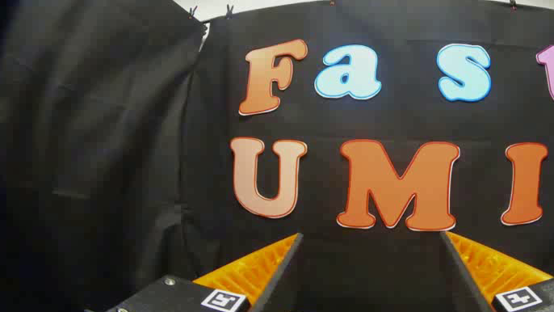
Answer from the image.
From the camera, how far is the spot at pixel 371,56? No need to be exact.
30 inches
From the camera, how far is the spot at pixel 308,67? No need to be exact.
34 inches
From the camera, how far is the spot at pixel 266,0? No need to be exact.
54 inches
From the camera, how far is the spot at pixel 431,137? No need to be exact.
25 inches
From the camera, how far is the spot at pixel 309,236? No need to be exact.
31 inches
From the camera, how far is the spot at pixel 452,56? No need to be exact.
25 inches
